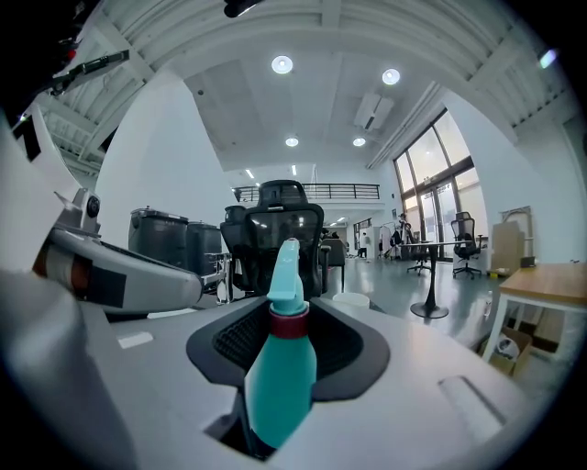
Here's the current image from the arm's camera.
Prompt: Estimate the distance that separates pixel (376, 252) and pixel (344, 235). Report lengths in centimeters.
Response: Looks like 181.5cm.

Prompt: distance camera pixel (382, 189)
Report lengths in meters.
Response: 5.404m.

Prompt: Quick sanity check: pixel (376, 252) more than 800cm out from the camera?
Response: No

